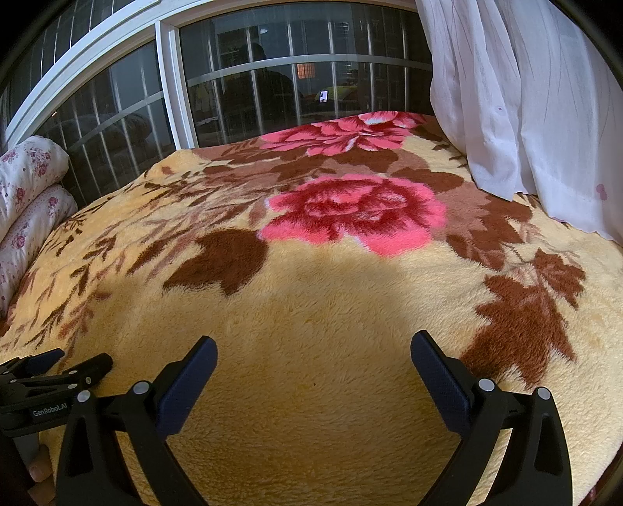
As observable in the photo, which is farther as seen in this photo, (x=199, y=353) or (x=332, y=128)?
(x=332, y=128)

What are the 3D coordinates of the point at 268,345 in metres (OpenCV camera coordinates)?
(-0.027, 0.046, 0.139)

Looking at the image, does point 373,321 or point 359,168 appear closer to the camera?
point 373,321

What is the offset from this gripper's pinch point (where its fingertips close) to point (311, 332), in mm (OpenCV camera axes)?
(-2, 2, 14)

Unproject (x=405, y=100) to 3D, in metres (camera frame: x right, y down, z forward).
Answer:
(0.277, -0.514, 0.552)

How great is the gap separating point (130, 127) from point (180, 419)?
0.830 meters

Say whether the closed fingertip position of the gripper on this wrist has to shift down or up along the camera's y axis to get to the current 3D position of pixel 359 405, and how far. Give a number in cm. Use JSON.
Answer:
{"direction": "down", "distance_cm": 2.9}

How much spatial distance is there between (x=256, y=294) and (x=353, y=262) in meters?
0.081

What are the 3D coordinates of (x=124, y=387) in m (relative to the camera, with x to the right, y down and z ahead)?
(-0.133, 0.082, 0.113)

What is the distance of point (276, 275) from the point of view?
0.189 metres

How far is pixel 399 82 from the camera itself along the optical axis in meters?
0.511

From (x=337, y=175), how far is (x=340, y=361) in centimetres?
26.3

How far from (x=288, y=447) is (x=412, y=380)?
0.231ft

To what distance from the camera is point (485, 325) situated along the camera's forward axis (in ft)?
0.372

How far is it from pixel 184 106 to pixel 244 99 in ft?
0.603

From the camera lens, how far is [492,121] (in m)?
0.225

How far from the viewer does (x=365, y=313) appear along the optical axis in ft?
0.496

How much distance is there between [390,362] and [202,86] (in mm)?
742

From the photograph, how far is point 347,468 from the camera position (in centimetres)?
7.7

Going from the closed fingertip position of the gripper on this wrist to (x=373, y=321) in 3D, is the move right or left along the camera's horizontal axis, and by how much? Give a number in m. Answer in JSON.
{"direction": "right", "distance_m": 0.036}

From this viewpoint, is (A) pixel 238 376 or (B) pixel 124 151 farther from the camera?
(B) pixel 124 151

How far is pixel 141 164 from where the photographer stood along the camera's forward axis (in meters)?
0.569

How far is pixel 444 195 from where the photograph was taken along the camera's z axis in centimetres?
26.2

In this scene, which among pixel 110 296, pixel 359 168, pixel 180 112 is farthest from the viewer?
pixel 180 112

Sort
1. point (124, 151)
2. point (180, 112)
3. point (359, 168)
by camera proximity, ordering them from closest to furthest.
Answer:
1. point (359, 168)
2. point (180, 112)
3. point (124, 151)

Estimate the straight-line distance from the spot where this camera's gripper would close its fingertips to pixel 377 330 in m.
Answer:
0.038

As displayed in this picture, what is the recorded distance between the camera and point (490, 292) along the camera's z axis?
0.453 feet
